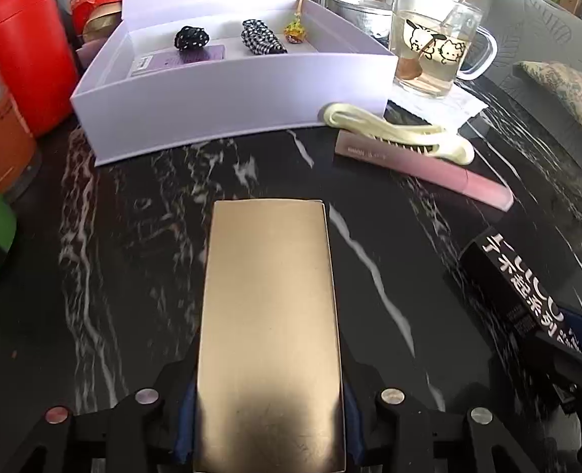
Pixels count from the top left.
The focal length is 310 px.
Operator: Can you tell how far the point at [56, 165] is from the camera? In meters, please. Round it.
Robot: 0.19 meters.
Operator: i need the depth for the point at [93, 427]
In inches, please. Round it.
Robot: 2 inches.
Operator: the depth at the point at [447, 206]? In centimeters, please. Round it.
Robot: 18 centimeters.
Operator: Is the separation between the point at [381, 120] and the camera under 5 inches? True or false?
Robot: False.
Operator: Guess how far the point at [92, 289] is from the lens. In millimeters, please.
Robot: 135 millimeters.
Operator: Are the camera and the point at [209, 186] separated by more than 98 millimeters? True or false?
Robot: True.
